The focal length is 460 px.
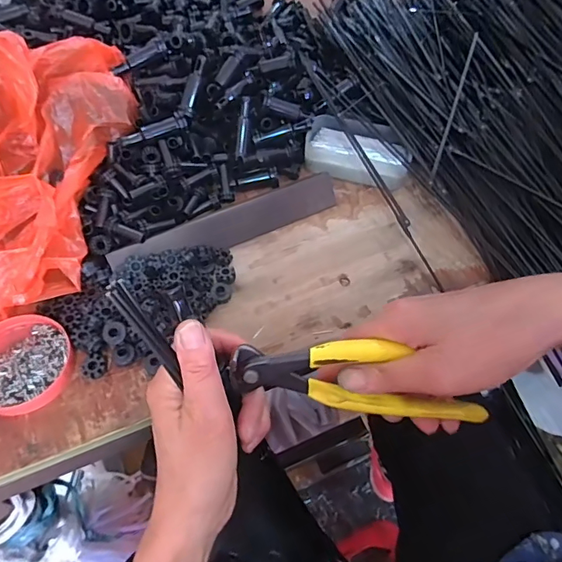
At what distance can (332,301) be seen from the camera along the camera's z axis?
44.0 cm

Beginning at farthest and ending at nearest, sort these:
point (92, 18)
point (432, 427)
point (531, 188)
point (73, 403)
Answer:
point (92, 18) > point (531, 188) > point (73, 403) > point (432, 427)

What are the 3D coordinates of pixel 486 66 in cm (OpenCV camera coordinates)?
(24.3, -25.3, 53.6)

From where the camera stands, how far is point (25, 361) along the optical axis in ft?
1.254

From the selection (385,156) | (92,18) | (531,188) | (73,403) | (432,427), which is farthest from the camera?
(92,18)

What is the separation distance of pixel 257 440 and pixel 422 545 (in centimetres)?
31.1

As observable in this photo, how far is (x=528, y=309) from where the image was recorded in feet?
0.776

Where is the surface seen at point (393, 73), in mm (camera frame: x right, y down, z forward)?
(136, -249, 548)

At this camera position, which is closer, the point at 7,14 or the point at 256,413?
the point at 256,413

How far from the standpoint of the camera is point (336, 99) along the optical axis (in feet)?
1.738

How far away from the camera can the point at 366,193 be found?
1.689 ft

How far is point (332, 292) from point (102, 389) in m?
0.222

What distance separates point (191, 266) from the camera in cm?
43.4

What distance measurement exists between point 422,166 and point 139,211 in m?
0.299

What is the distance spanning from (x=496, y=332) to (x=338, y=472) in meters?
0.946

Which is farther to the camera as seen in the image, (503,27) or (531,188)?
(503,27)

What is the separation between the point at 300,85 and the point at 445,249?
0.262 metres

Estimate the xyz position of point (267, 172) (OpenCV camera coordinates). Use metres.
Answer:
(-0.015, -0.118, 0.496)

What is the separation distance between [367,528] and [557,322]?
922 millimetres

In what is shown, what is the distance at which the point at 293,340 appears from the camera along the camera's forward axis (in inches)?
16.19

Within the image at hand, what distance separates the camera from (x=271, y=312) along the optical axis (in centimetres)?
43.0

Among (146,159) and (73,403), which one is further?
(146,159)

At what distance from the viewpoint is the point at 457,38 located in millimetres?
560
